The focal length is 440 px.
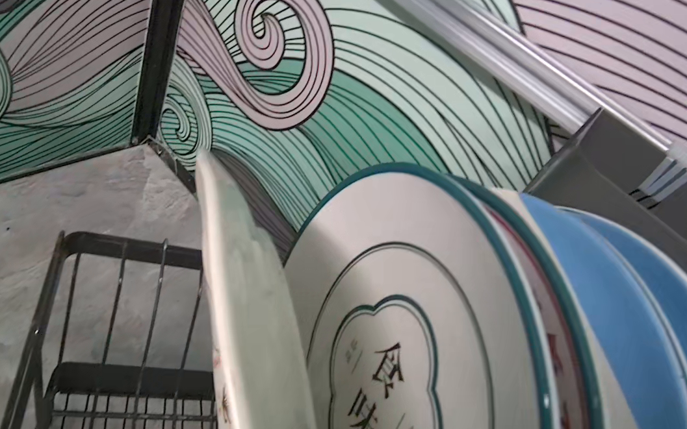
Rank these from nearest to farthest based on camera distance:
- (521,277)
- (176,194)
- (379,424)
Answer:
(521,277) < (379,424) < (176,194)

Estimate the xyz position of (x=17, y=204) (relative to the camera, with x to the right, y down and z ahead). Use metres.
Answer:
(-0.403, -0.011, 0.491)

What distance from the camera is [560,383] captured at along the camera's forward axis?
0.463 feet

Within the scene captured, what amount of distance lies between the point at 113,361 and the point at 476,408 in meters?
0.407

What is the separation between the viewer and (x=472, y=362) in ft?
0.547

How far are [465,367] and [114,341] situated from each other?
0.412 m

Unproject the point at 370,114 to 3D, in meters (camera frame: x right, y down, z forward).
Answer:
(0.026, -0.104, 0.495)

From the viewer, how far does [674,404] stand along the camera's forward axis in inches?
6.02

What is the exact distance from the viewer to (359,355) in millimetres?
224

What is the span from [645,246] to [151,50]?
2.043 feet

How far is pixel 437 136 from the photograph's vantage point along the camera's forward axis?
1.517ft

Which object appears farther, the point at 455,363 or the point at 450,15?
the point at 450,15

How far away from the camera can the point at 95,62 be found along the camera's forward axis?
1.830ft

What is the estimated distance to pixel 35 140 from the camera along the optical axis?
558 millimetres

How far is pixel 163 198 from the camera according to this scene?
60.8 centimetres

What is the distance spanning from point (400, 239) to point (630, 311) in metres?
0.085

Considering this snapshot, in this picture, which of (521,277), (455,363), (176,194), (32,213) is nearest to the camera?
(521,277)

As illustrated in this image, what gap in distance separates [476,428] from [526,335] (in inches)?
1.53

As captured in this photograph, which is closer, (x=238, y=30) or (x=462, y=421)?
(x=462, y=421)

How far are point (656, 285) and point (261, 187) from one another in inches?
19.64

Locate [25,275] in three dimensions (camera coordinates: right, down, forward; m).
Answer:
(-0.356, 0.064, 0.445)

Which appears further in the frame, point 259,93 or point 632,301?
point 259,93

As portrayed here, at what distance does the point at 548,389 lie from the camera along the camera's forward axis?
5.36 inches
